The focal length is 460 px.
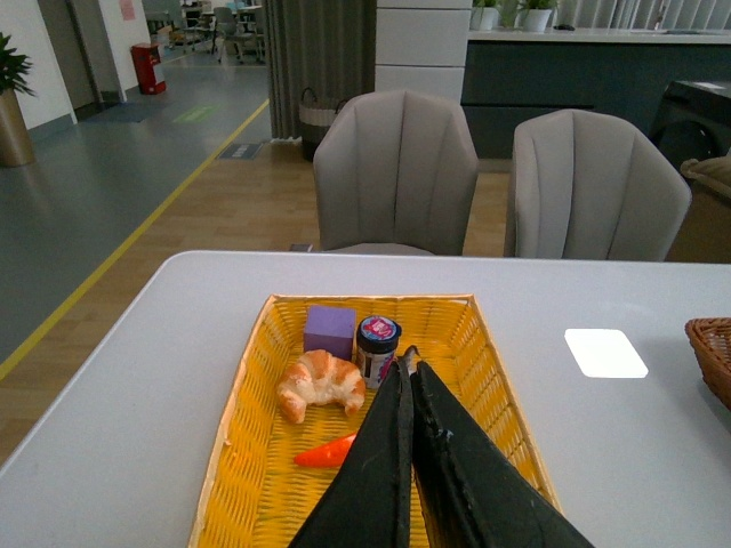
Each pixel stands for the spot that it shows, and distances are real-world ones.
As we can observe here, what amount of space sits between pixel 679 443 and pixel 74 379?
0.72m

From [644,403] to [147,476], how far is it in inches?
22.29

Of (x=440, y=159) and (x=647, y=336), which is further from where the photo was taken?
(x=440, y=159)

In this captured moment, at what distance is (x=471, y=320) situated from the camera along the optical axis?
587 mm

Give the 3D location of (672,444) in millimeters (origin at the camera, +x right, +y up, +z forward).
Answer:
(338, -181, 496)

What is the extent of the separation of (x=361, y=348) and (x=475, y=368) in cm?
13.9

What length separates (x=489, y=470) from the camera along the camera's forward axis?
0.07 metres

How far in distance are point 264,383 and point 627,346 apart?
1.642 feet

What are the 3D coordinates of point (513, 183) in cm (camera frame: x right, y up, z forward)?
(35.9, 23.5, 110.0)

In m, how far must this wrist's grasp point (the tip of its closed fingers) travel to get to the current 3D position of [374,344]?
0.40

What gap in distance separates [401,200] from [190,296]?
75.5 centimetres

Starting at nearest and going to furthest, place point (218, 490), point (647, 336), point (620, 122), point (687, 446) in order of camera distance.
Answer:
point (218, 490)
point (687, 446)
point (647, 336)
point (620, 122)

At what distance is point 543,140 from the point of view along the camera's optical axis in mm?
1102

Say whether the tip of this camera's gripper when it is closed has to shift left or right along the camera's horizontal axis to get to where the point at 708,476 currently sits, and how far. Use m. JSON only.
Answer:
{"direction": "right", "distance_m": 0.345}

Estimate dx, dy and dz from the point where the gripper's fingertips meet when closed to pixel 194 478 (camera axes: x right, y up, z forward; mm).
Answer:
(-177, -176, 347)

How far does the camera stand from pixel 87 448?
19.08 inches

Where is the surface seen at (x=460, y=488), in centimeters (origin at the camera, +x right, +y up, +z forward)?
(1.4, -3.0, 6.5)

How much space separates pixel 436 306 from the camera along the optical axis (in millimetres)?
606

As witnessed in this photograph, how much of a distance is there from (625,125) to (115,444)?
4.137ft

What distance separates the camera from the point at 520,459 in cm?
41.8

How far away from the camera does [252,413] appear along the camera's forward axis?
0.47 metres

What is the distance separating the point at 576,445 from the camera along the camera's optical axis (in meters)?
0.49

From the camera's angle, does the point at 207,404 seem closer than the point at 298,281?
Yes

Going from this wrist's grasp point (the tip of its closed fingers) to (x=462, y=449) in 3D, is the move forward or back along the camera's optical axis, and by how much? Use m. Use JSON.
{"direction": "back", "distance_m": 0.030}

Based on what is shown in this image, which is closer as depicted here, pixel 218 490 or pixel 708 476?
pixel 218 490

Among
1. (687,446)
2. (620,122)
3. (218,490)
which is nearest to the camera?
(218,490)

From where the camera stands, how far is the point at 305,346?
539 mm
